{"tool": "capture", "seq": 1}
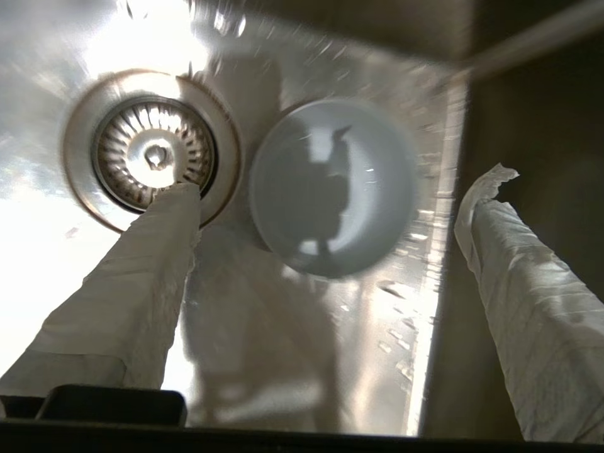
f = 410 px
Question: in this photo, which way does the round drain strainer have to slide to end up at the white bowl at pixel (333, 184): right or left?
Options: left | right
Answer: right

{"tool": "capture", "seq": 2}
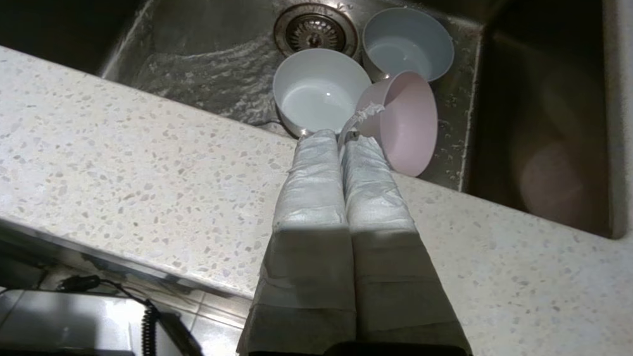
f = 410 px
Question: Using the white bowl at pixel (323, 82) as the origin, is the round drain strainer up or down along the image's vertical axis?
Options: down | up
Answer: up

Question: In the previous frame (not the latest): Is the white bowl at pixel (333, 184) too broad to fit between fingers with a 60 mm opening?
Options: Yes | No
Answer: Yes

